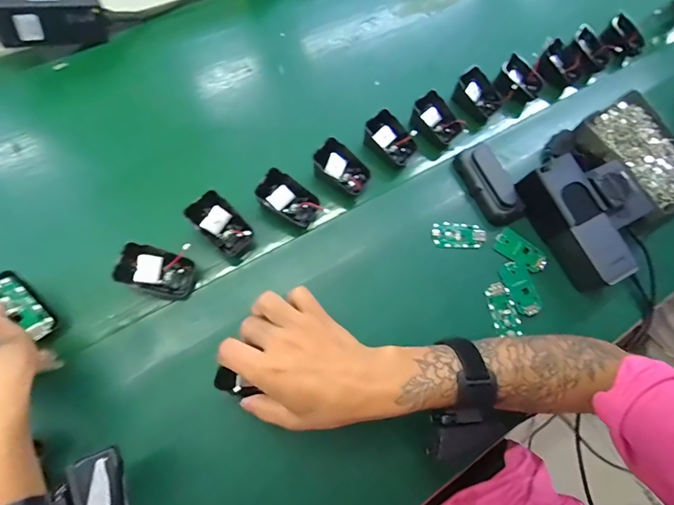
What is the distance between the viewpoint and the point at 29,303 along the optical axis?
38.6 cm

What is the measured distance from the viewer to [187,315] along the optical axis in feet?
1.343

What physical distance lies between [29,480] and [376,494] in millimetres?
288

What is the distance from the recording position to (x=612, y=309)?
45.5 cm

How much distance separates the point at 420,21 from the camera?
0.599 m

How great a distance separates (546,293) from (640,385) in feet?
0.645

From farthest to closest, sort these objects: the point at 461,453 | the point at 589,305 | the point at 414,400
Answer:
the point at 589,305 → the point at 461,453 → the point at 414,400

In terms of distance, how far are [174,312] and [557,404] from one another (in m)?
0.377

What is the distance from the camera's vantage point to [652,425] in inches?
10.63

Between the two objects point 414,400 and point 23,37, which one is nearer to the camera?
point 414,400

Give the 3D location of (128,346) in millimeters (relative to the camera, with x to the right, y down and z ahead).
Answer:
(-203, 93, 392)

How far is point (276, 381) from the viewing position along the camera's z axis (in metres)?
0.296

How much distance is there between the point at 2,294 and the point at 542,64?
703 mm

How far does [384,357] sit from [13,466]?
0.265 m

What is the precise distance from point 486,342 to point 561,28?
0.807 metres

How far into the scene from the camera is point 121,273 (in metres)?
0.385

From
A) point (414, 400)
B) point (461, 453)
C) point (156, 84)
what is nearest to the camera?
point (414, 400)

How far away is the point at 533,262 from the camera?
45.4 centimetres

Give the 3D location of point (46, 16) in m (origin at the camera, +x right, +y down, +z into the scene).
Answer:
(-0.344, -0.281, 0.481)

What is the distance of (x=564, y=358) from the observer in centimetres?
32.4

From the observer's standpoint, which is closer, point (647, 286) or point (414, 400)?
point (414, 400)

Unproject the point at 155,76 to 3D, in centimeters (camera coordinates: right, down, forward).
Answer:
(-28.5, -27.9, 63.1)
